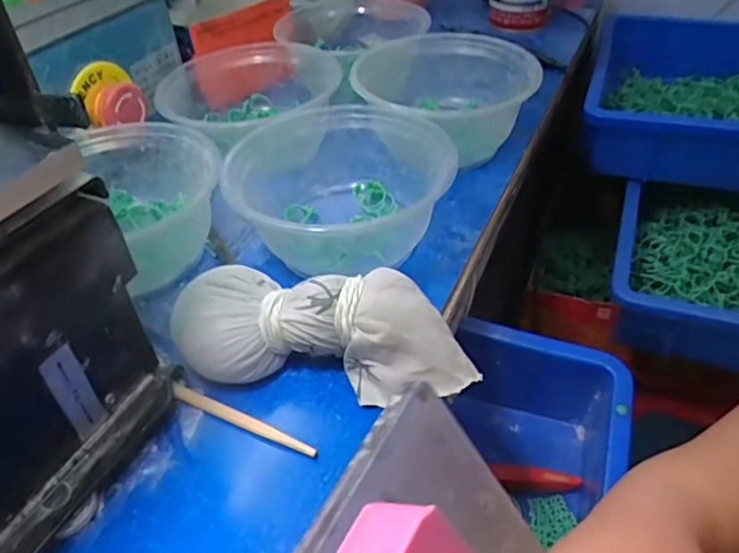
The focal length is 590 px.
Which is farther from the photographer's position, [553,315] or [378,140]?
[553,315]

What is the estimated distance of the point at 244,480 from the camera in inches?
10.32

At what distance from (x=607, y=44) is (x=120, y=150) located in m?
0.539

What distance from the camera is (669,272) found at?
1.824 ft

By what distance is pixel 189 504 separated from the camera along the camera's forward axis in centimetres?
25.6

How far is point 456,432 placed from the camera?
0.176 m

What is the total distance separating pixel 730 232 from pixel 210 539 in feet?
1.871

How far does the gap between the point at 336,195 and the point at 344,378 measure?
158 millimetres

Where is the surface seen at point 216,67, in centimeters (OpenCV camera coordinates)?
(-12.7, -17.4, 48.8)

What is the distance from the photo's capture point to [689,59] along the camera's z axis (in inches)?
27.77

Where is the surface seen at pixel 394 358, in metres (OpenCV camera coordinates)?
(0.012, 0.039, 0.281)

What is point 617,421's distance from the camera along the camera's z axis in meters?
0.359

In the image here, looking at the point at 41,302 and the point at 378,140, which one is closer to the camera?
the point at 41,302

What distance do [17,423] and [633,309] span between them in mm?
451

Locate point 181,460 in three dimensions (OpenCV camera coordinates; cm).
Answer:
(-8.7, 8.5, 27.3)

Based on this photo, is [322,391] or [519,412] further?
[519,412]

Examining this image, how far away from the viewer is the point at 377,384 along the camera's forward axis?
287mm

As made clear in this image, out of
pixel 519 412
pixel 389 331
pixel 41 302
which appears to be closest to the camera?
pixel 41 302

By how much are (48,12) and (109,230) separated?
0.208 meters

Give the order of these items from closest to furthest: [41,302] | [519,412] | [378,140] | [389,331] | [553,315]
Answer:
[41,302] → [389,331] → [378,140] → [519,412] → [553,315]

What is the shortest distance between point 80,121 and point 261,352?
133 millimetres

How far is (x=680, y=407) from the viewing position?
659 mm

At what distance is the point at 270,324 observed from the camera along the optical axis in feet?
0.933
